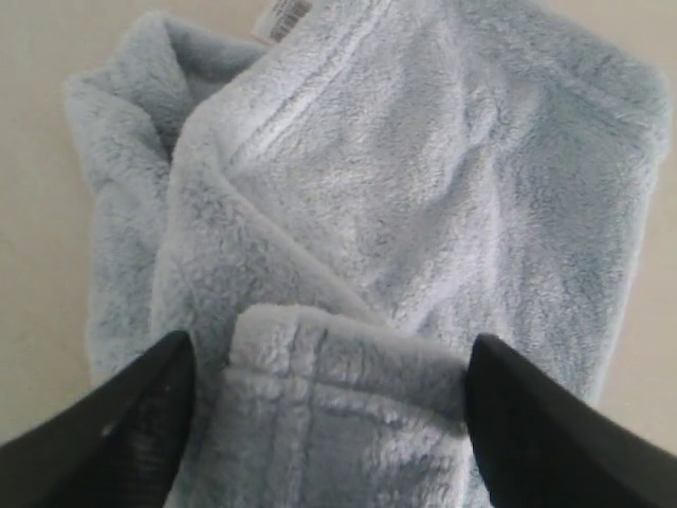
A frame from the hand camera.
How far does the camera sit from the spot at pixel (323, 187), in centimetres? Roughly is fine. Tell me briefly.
20 cm or so.
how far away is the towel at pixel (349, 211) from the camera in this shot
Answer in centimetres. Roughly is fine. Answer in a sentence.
It's 20 cm away.
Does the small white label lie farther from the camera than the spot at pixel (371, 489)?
Yep
